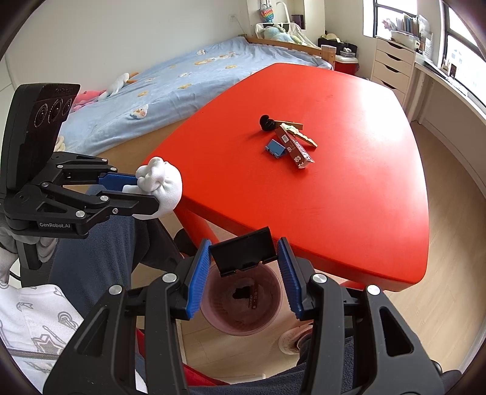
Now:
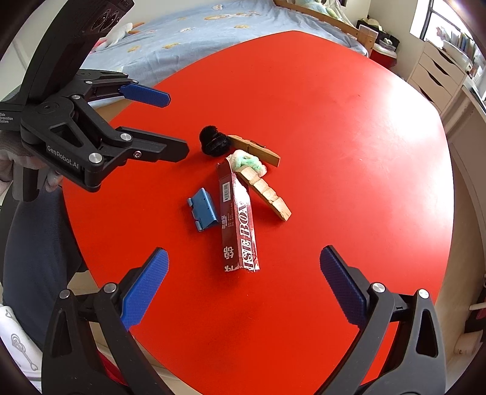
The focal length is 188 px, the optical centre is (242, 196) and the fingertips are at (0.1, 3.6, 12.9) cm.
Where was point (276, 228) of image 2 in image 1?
[313, 150]
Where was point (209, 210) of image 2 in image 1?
[280, 146]
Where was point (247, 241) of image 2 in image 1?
[304, 152]
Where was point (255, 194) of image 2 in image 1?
[298, 138]
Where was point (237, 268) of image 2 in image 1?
[305, 162]
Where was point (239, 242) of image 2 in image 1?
[301, 151]
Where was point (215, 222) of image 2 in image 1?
[285, 150]
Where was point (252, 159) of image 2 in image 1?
[290, 126]
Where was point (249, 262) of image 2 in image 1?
[309, 158]
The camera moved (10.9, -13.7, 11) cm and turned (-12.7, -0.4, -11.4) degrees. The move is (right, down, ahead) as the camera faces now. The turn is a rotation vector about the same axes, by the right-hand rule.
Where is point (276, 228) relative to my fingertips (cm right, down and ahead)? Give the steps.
Match in image 1: (313, 150)
Lens distortion: small
Corrected for the turn = (313, 150) rotated by (12.7, 0.4, 11.4) degrees = (333, 120)
Shift in y = 120 − 228 = -108 px
Pixels from centre = 120 − 196 = -76 px
Depth = (focal length × move down − pixels from centre × move ahead) / shift = (188 × (-13.7) − (-76) × 11) / (-108) = (-2575.6 − (-836)) / (-108) = -1739.6 / (-108) = 16.1 cm
Right of the camera = (x − centre x) × depth / focal length = (276 − 242) × 16.1 / 188 = 2.9 cm
Down from the camera = (y − centre y) × depth / focal length = (228 − 196) × 16.1 / 188 = 2.7 cm
Offset = (right, down, depth) − fingertips = (2.9, 2.7, 16.1) − (0.1, 3.6, 12.9) = (2.8, -0.9, 3.2) cm
If I closed now, would that point be between the fingertips? no
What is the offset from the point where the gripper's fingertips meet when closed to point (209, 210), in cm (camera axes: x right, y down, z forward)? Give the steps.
Match in image 1: (280, 146)
Lens distortion: small
Corrected for the turn = (280, 146) rotated by (12.7, 0.4, 11.4) degrees = (299, 108)
Shift in y = 108 − 210 = -102 px
Pixels from centre = 108 − 196 = -88 px
Depth = (focal length × move down − pixels from centre × move ahead) / shift = (188 × (-13.7) − (-88) × 11) / (-102) = (-2575.6 − (-968)) / (-102) = -1607.6 / (-102) = 15.8 cm
Right of the camera = (x − centre x) × depth / focal length = (209 − 242) × 15.8 / 188 = -2.8 cm
Down from the camera = (y − centre y) × depth / focal length = (210 − 196) × 15.8 / 188 = 1.2 cm
Offset = (right, down, depth) − fingertips = (-2.8, 1.2, 15.8) − (0.1, 3.6, 12.9) = (-2.9, -2.4, 2.9) cm
If I closed now, would that point be between the fingertips? no
